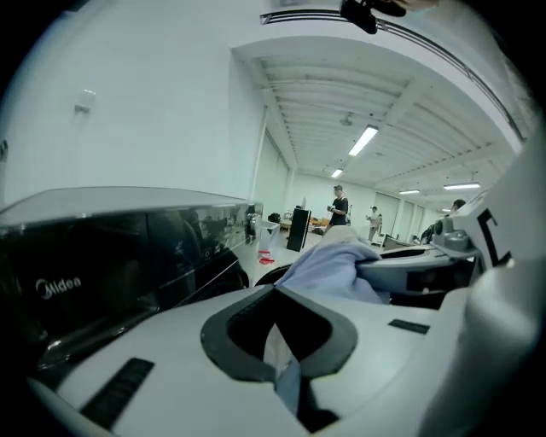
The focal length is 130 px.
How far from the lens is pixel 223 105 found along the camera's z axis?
982 mm

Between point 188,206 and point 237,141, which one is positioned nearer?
point 188,206

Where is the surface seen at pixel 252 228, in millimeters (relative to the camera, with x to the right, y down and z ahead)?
(-56, 21, 358)

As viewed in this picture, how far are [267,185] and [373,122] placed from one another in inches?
107.44

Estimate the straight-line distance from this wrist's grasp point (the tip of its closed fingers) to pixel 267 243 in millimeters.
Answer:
1507

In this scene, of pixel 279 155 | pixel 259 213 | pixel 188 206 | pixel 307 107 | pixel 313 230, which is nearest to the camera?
pixel 188 206

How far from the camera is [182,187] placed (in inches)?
34.24

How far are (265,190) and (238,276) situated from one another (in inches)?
122.58

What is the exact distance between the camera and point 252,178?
200.0 centimetres

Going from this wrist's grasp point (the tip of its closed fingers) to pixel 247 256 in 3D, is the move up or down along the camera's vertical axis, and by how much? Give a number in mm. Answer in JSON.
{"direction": "down", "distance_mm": 57}

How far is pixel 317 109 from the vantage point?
1854mm

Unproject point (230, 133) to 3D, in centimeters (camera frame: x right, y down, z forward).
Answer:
(-45.5, -96.2, 122.8)

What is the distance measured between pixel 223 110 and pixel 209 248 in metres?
1.443

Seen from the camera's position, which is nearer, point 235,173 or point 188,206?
point 188,206

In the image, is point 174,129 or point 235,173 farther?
point 235,173

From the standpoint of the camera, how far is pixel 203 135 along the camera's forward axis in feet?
2.969

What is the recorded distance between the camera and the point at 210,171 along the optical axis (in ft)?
3.666

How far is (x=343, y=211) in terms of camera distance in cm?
280.7

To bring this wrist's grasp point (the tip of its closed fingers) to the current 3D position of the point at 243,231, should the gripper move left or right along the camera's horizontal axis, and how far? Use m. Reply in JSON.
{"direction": "left", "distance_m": 0.082}

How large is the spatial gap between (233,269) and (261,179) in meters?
2.744

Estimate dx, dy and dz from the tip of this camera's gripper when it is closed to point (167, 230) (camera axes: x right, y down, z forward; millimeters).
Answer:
(-129, -43, 16)

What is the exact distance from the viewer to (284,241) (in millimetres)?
3843

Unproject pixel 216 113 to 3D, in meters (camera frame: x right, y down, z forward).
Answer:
(-0.520, -0.996, 0.942)

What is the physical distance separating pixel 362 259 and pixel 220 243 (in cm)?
23.3

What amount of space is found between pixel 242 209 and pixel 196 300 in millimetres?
214

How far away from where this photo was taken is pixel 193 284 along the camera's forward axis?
175 mm

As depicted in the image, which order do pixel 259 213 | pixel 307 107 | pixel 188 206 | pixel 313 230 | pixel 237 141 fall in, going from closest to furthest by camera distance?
1. pixel 188 206
2. pixel 259 213
3. pixel 237 141
4. pixel 307 107
5. pixel 313 230
